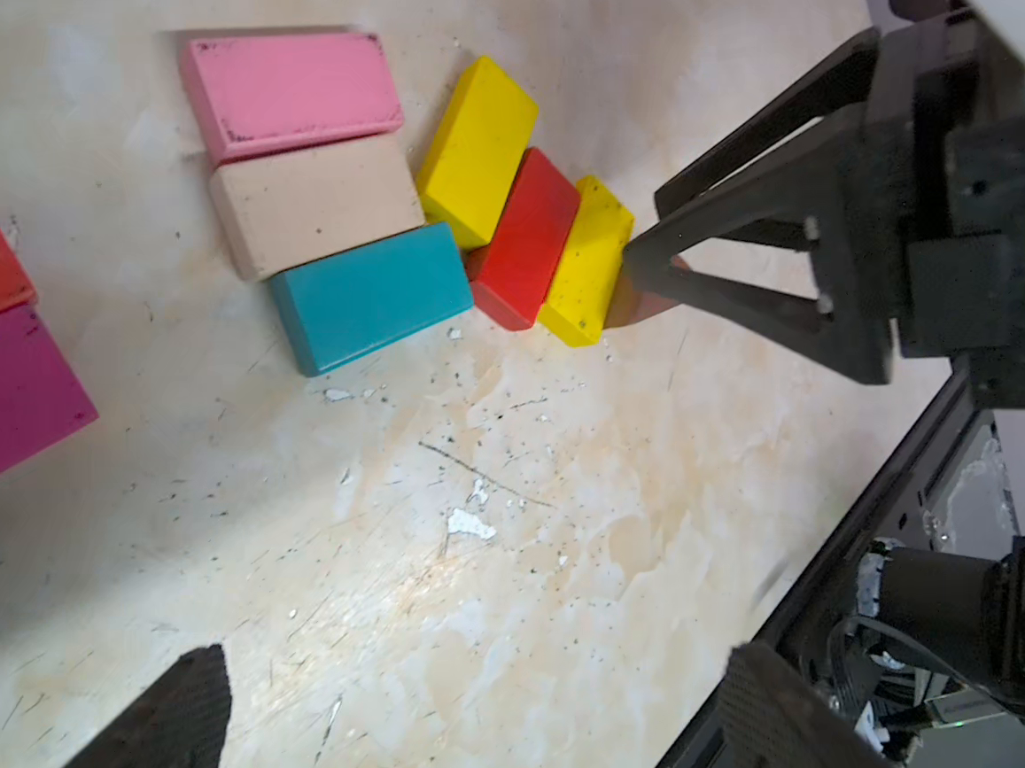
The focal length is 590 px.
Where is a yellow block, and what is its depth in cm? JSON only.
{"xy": [465, 178], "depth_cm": 20.6}
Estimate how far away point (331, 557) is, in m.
0.182
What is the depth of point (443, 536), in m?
0.206
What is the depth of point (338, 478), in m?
0.186
